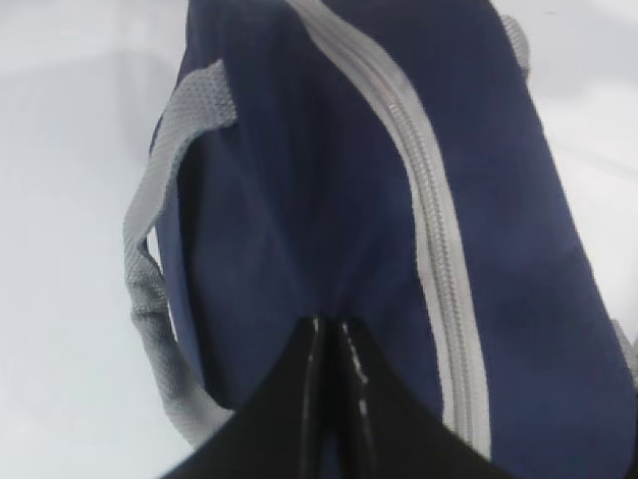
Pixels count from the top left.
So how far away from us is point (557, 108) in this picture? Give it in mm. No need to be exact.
397 mm
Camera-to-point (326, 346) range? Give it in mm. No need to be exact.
104 mm
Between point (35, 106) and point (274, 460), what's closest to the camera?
point (274, 460)
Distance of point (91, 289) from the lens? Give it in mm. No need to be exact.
358 mm
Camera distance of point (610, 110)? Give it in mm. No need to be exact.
399 mm
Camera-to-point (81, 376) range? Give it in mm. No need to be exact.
349 mm
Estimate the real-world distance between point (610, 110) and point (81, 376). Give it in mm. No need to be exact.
443 mm
